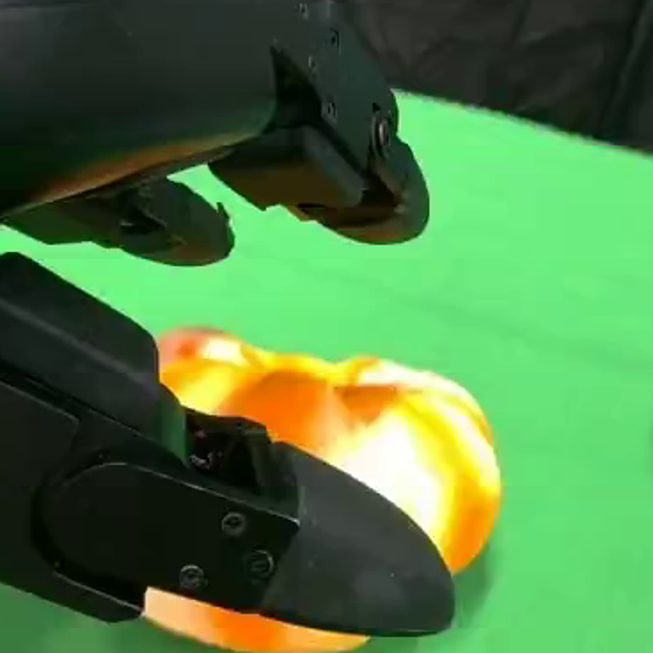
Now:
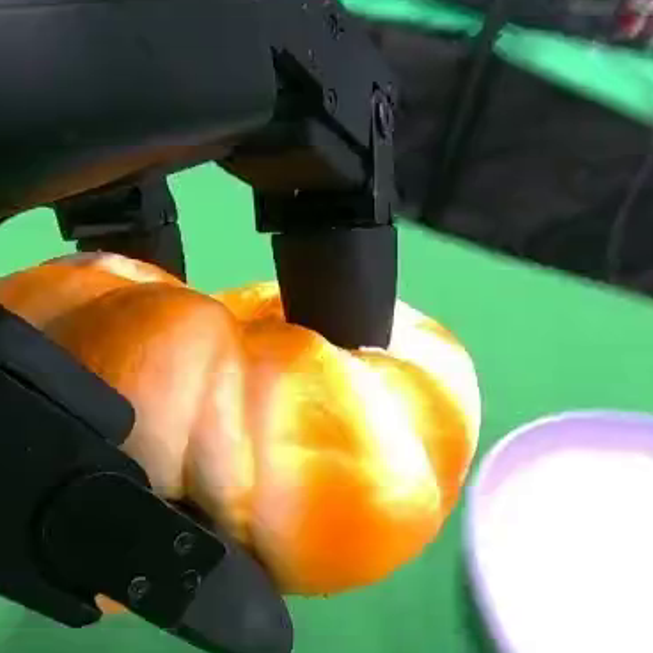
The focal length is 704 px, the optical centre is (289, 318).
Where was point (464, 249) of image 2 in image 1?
out of view
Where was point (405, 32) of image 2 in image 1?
out of view
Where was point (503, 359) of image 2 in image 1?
out of view
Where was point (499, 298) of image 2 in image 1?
out of view
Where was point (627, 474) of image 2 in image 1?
out of view
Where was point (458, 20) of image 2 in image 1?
out of view
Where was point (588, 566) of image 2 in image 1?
out of view
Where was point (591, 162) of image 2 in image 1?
out of view
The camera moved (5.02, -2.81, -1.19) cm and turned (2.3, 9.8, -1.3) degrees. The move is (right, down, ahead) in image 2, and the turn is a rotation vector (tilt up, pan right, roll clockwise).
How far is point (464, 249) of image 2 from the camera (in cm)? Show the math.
Match in image 1: out of view, so can't triangulate
Depth by eye ~ 53.4 cm
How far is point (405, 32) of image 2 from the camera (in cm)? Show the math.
Match in image 1: out of view, so can't triangulate
Depth by eye ~ 92.7 cm
